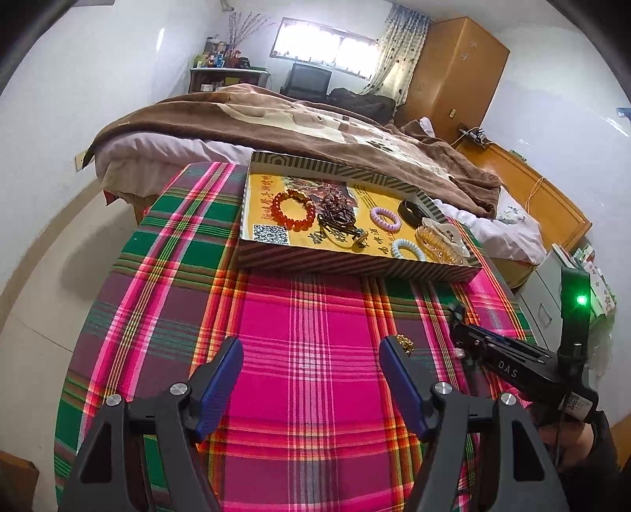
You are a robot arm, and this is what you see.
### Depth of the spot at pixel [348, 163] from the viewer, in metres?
0.640

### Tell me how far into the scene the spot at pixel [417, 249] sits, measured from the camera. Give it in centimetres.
31.0

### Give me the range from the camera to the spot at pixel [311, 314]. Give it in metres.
0.206

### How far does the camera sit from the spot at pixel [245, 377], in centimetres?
15.3

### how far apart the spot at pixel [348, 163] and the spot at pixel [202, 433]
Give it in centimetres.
70.5

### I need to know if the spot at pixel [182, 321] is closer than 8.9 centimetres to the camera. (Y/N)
N.

